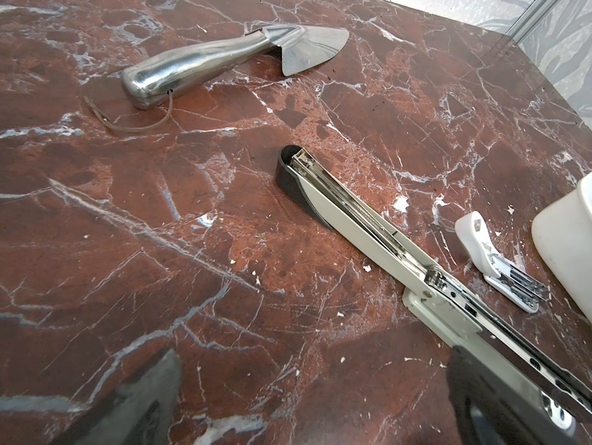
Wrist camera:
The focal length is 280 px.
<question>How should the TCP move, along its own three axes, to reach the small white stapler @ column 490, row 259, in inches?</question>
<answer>Right by 6.2 inches / down by 2.3 inches / forward by 5.2 inches.</answer>
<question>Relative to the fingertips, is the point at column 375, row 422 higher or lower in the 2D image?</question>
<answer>Lower.</answer>
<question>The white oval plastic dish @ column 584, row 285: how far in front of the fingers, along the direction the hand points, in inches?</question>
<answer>5.4 inches.</answer>
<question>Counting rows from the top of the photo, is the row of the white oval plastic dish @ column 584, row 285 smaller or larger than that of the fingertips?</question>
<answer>Smaller.</answer>
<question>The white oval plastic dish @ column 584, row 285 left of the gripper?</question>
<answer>No.</answer>
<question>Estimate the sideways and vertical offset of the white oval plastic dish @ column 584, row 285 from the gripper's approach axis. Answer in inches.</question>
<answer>Right by 10.2 inches / down by 3.6 inches.</answer>
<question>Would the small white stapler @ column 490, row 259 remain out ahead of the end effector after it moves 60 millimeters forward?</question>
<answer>Yes.</answer>
